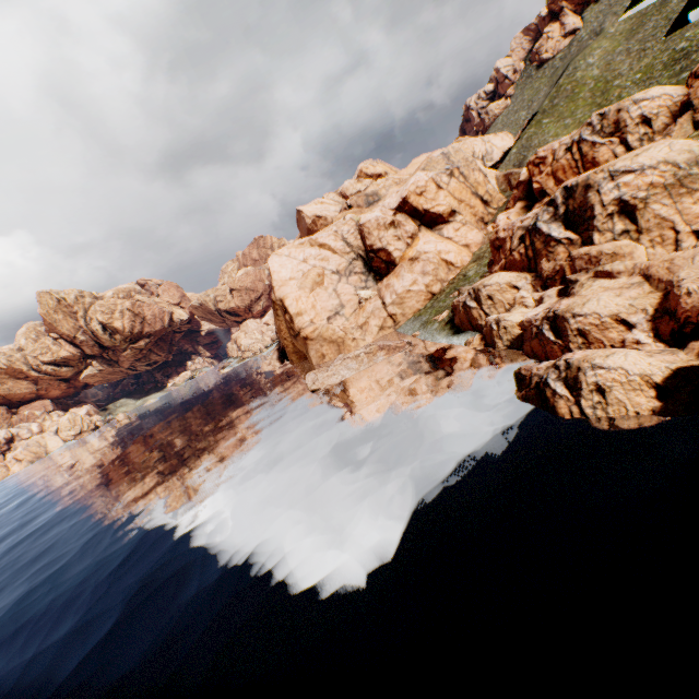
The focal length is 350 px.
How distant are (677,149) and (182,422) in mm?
65891

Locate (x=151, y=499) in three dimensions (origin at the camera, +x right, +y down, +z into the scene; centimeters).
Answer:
(-1726, 1308, 3044)

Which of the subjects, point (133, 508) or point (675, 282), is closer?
point (675, 282)

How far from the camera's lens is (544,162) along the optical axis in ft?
165

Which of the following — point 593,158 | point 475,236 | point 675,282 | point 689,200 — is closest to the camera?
point 675,282

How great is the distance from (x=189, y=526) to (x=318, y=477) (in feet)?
30.6

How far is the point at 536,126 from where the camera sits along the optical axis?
71312 millimetres

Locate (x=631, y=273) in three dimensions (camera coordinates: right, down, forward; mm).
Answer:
(16888, -4541, 20906)

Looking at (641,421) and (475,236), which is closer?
(641,421)

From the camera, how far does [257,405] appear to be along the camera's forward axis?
151ft

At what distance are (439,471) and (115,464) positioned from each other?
2055 inches

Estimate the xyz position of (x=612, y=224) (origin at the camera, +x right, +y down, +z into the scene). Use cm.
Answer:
(1770, -843, 2355)

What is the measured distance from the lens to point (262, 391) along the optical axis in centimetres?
5297

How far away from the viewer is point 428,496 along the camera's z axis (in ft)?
50.5

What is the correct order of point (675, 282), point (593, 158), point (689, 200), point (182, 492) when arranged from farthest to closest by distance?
point (593, 158)
point (182, 492)
point (689, 200)
point (675, 282)

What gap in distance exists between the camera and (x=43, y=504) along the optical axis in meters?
47.4

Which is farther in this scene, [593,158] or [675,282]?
[593,158]

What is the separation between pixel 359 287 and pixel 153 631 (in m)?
53.7

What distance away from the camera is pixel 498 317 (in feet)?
90.6

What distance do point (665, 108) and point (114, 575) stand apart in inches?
2639

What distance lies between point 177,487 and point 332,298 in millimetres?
38247

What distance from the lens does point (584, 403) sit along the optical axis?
51.3 ft

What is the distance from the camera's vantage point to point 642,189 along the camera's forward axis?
22.5 m
